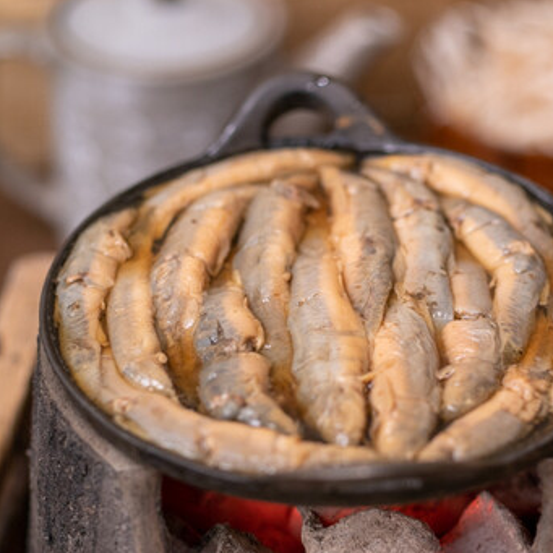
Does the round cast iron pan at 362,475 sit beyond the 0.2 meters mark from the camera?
yes

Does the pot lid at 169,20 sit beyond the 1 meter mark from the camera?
no

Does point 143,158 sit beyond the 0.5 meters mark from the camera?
yes

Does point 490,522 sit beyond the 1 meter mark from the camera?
no

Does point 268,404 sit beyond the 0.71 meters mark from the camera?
no

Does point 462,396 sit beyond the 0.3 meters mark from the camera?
yes

